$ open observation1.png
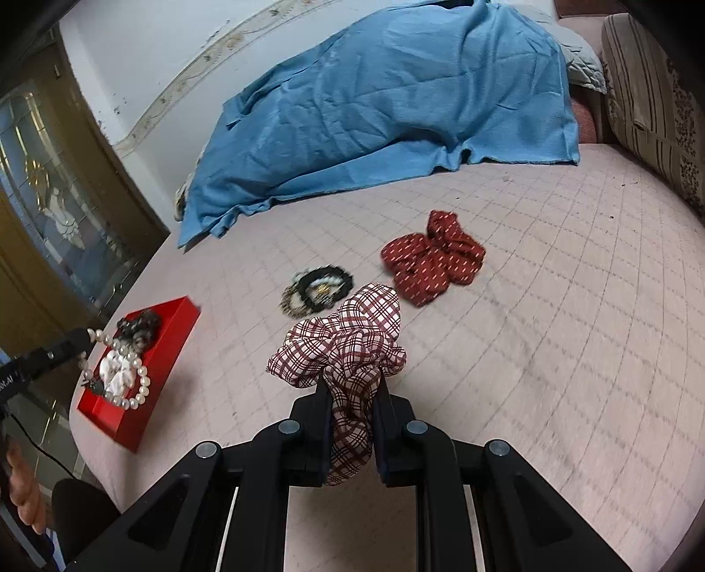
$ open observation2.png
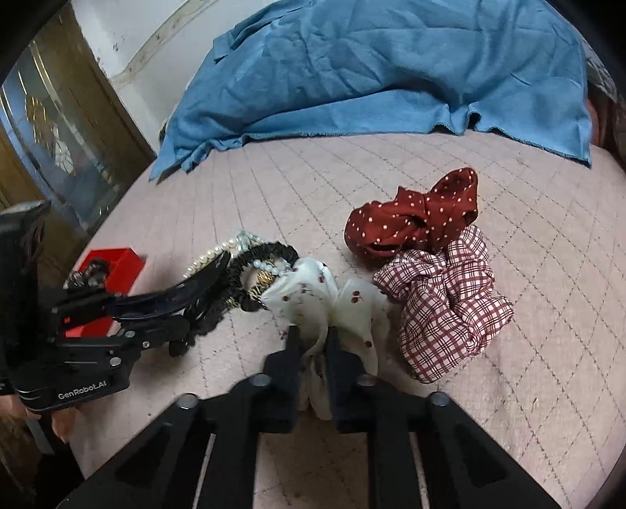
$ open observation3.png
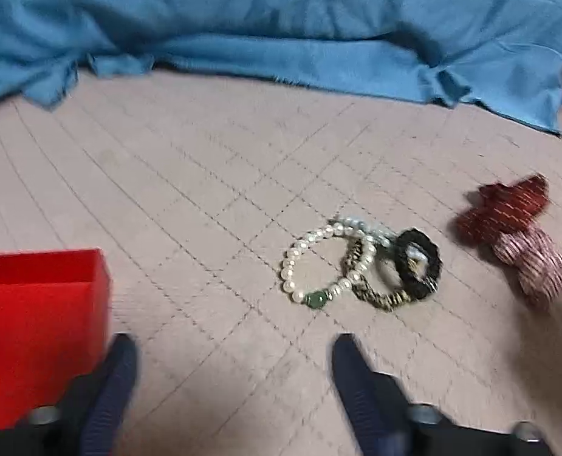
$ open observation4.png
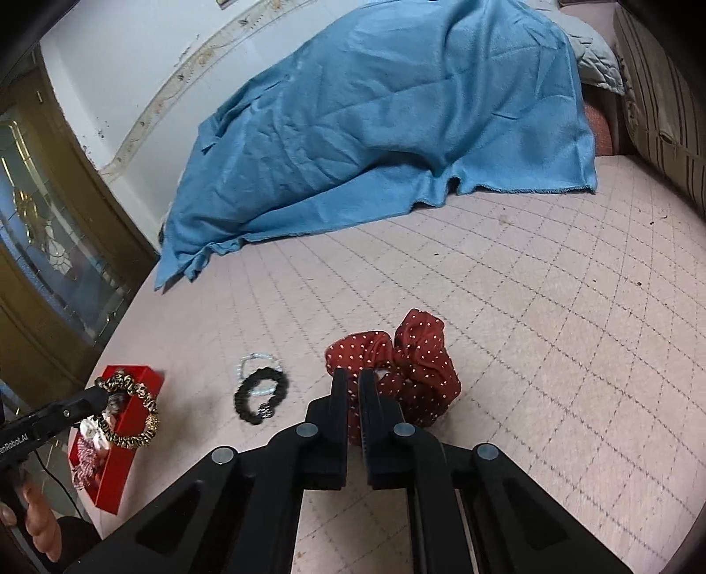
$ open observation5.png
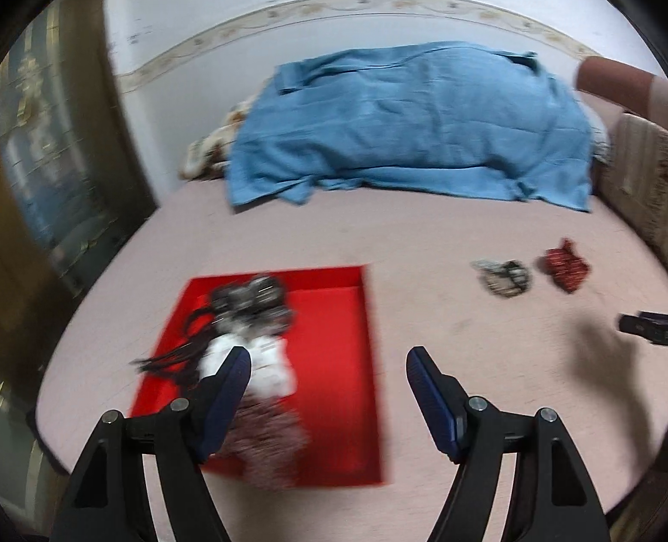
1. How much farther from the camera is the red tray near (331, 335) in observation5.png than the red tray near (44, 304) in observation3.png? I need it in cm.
6.8 centimetres
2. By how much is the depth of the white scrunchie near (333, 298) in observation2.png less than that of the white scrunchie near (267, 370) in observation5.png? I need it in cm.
10.2 centimetres
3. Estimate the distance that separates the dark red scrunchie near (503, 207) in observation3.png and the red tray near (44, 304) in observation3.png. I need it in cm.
~35.4 centimetres
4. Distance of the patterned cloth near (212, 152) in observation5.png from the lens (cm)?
~62.9 centimetres
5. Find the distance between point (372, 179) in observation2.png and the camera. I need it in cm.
~22.4 centimetres
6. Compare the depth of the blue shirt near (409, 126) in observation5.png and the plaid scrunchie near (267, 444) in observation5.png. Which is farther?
the blue shirt
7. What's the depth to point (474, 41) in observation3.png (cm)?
~47.4 centimetres
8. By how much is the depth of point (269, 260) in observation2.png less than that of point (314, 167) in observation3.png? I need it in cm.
15.2 centimetres
